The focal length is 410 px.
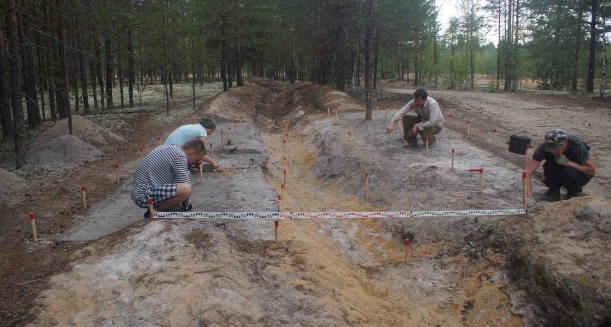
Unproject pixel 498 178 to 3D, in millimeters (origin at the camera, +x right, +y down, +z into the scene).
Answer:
(3957, 313, 8422)

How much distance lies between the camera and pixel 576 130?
1539 cm

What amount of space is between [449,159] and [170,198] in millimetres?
7146

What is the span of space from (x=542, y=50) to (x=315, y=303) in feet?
139

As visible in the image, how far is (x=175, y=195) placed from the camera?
615cm

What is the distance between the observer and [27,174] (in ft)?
38.3

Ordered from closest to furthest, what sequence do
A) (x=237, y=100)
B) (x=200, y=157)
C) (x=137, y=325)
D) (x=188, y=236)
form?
(x=137, y=325) < (x=188, y=236) < (x=200, y=157) < (x=237, y=100)

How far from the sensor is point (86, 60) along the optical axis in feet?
117

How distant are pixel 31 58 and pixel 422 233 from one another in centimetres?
1883

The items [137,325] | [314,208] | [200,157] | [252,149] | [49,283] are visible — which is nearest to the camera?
[137,325]

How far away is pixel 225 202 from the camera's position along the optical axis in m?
7.59

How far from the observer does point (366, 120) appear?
16906 millimetres

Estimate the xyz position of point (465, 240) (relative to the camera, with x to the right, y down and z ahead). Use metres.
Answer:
(2.42, 1.17, 6.25)

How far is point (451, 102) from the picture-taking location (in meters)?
27.5

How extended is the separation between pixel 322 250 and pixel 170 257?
2338 mm

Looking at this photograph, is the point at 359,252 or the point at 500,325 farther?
the point at 359,252

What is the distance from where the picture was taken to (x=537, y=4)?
36.7 meters

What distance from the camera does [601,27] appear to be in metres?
30.9

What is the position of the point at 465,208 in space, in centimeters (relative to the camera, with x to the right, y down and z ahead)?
(279, 79, 717)

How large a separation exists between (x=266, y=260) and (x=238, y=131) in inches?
480

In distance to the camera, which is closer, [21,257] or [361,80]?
[21,257]

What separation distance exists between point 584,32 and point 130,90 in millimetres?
32460
